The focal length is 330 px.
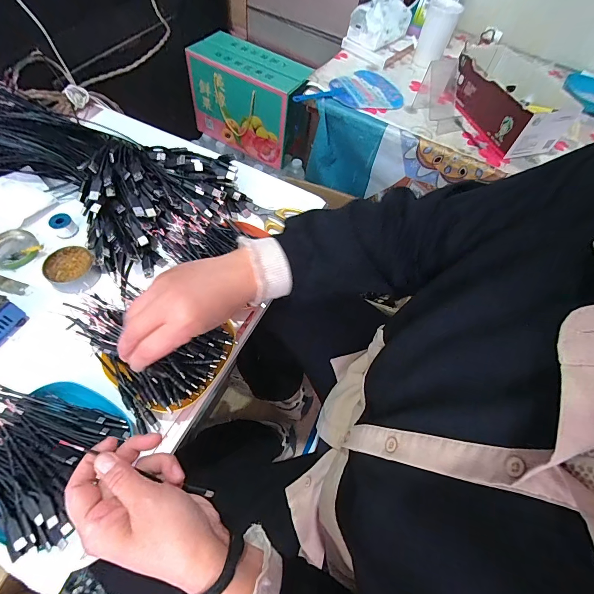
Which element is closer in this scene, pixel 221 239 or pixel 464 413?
pixel 464 413

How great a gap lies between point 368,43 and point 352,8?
0.287ft

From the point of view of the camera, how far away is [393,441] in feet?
0.885

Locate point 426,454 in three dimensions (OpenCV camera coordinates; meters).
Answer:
(0.095, 0.114, 0.240)

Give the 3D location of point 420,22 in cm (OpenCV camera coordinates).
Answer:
(32.0, -70.9, 85.3)

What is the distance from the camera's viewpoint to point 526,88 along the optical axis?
634 mm

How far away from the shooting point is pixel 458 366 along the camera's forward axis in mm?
243

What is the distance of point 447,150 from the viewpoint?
2.234 ft

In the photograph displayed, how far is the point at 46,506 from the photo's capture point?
0.294 metres

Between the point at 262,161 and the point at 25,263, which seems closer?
the point at 25,263

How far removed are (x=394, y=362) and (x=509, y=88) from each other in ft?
2.111

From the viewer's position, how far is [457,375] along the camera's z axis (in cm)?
24.2

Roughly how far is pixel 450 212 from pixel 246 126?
80.7 centimetres

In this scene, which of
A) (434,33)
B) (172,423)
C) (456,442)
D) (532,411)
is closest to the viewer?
(532,411)

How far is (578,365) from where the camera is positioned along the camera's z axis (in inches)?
6.14

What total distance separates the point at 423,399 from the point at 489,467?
0.218 feet

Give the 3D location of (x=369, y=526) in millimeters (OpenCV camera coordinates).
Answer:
(55, 175, 252)

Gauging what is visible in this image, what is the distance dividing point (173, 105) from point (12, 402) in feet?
3.097

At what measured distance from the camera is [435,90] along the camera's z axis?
76.1cm

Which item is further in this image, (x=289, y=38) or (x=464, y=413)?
(x=289, y=38)

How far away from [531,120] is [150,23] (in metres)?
0.810

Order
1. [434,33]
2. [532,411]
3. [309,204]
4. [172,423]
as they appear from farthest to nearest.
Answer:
[434,33] > [309,204] > [172,423] > [532,411]

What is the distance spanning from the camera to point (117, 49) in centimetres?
70.9
